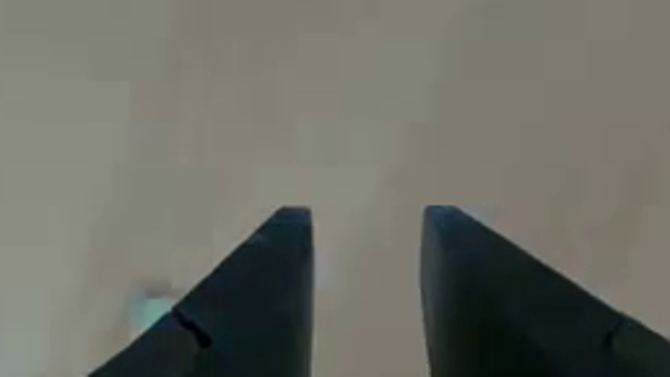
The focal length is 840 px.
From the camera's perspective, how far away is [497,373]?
7.9cm

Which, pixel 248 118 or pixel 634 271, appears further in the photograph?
pixel 634 271

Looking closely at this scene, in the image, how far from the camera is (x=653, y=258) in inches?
6.82

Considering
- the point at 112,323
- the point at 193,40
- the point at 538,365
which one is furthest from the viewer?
the point at 112,323

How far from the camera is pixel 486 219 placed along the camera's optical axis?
0.17m

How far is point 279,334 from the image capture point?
0.07 metres

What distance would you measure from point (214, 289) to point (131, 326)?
97 mm

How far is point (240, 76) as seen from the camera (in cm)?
15.1

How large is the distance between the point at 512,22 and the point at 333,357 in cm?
7.7

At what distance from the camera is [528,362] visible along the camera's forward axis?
72 mm

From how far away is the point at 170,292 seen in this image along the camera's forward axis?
0.17 meters

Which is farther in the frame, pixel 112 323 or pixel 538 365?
pixel 112 323

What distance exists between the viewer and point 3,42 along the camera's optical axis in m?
0.14

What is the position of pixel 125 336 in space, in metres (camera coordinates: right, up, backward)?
(-0.043, -0.030, -0.172)

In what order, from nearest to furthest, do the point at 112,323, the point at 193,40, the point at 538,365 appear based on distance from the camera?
the point at 538,365
the point at 193,40
the point at 112,323

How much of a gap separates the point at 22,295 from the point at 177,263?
32 mm

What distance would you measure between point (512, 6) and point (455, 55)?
13 mm

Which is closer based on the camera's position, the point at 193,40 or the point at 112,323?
the point at 193,40

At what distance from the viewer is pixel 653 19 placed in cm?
15.2

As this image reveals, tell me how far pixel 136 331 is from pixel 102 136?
4.3 centimetres

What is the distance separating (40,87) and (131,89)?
0.054 feet

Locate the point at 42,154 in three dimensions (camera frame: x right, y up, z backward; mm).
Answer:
(-55, 6, -154)

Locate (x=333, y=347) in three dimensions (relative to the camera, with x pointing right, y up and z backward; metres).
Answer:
(-0.001, -0.032, -0.177)
